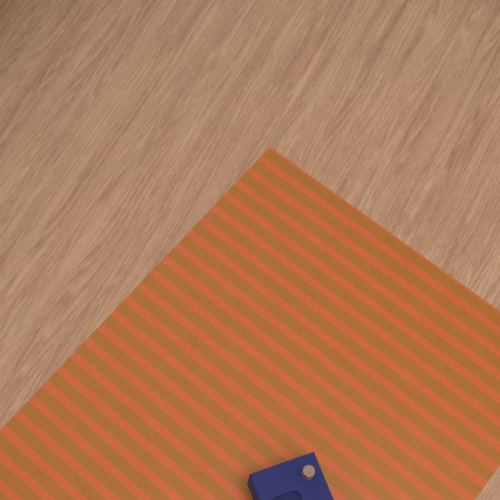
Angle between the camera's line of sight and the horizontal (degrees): 65
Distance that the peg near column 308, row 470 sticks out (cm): 1.2
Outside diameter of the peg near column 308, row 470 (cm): 1.1
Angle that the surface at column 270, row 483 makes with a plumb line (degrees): 90
